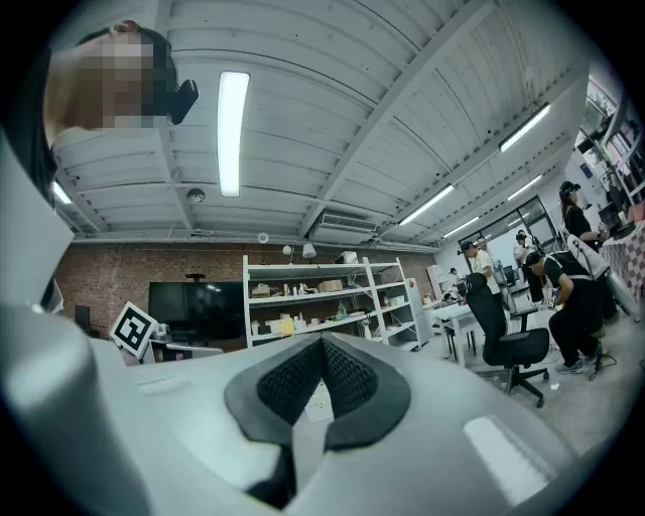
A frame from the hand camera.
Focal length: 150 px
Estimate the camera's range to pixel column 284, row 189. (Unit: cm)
203.6 cm.
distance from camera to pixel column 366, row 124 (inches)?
49.2 in.
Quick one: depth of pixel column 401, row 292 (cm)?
300.7 cm.
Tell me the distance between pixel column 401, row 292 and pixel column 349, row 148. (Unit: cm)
285.8 cm.
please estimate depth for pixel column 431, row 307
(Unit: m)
3.277 m.
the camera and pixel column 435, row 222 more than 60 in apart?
Yes.
